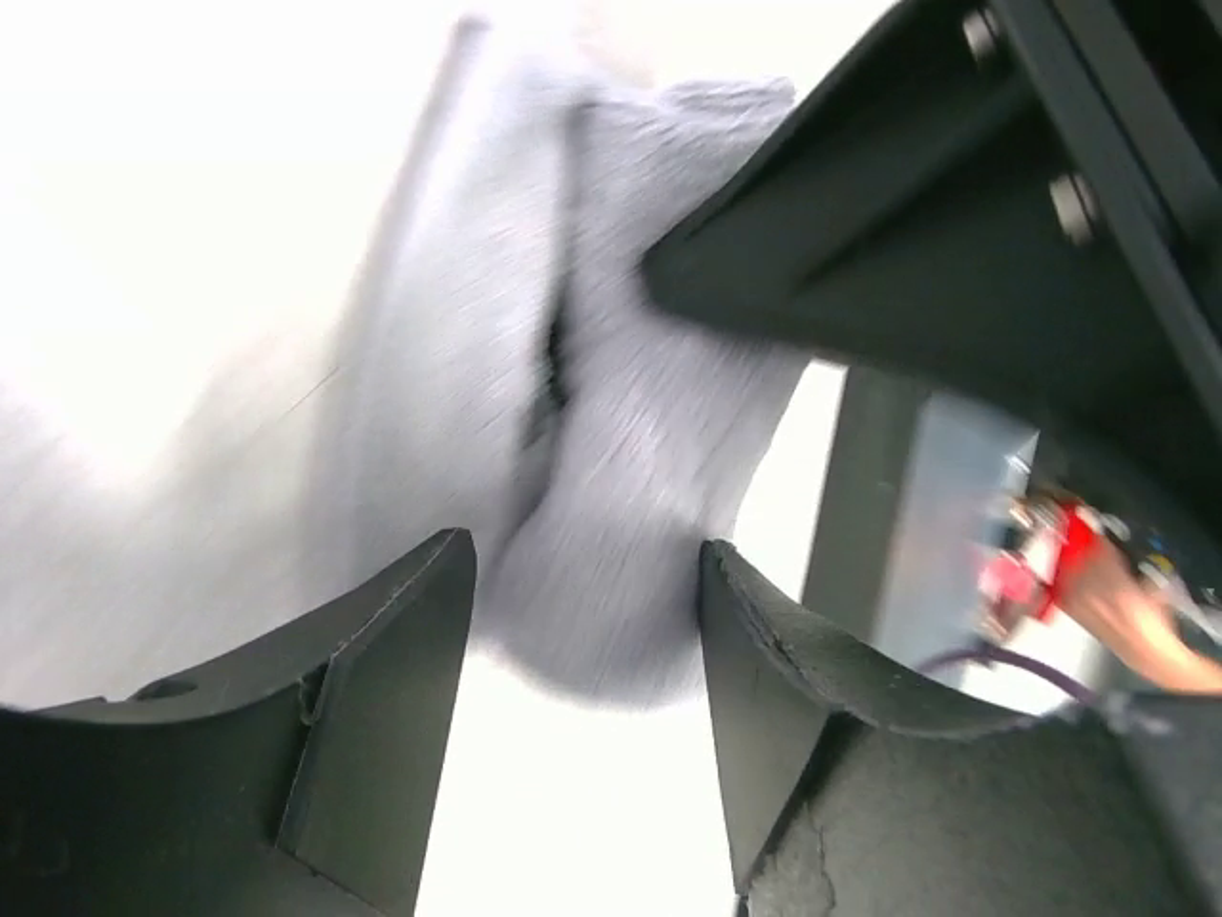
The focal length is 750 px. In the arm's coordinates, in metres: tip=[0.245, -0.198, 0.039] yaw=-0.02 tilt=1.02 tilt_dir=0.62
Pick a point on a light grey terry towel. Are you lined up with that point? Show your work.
Light grey terry towel: at (676, 405)
Going straight down, the gripper lands at: (553, 543)
Gap right in the picture ≈ 0.018 m
Gap up in the picture ≈ 0.028 m
Picture right, in the arm's axes = (cos(yaw), sin(yaw)) = (cos(-0.02), sin(-0.02)) = (1.000, -0.020)
Picture up, in the arm's axes = (-sin(yaw), cos(yaw)) = (0.020, 1.000)
Move = gap right * picture right + gap up * picture up = 0.018 * (1.000, -0.020) + 0.028 * (0.020, 1.000) = (0.019, 0.028) m
Goal = tip + move = (0.245, -0.198) + (0.019, 0.028) = (0.264, -0.170) m
Length of the move = sqrt(0.019^2 + 0.028^2) = 0.034 m
Lined up (within 0.02 m)? 0.034 >= 0.02, so no
